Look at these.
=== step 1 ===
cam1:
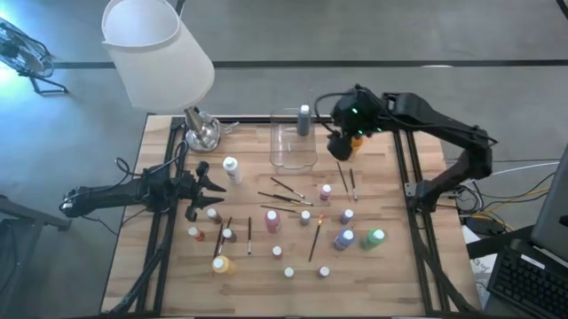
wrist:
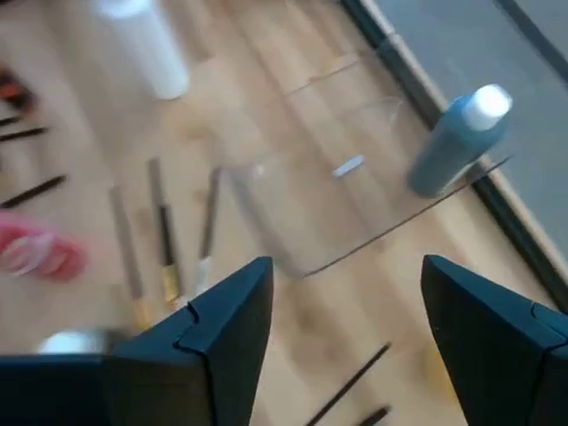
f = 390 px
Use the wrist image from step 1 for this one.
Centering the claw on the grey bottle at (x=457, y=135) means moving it 102 mm to the right and 3 mm up.
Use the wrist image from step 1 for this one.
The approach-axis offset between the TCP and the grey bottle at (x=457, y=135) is 222 mm.
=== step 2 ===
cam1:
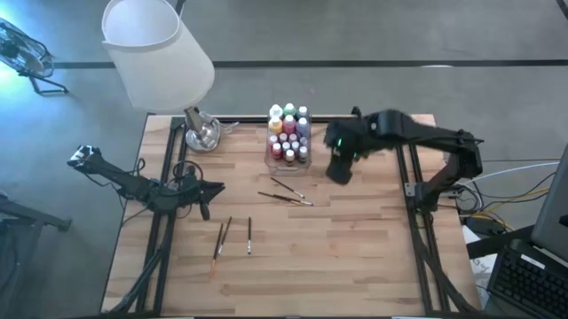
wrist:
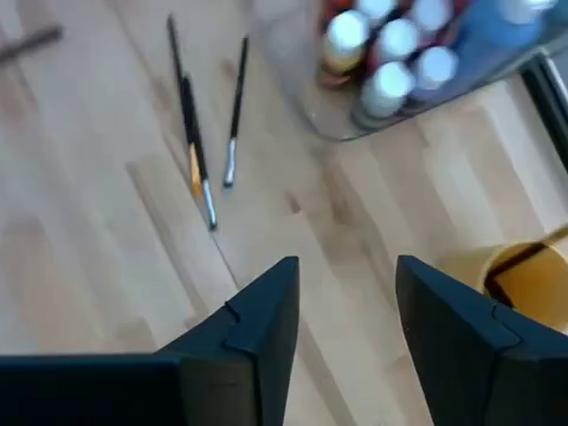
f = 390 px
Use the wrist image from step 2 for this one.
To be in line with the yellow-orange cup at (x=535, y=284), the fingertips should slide 173 mm to the right.
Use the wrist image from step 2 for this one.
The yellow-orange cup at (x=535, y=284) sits 329 mm from the camera.
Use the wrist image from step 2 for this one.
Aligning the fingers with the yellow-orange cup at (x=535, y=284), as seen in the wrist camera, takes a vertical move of 120 mm down.
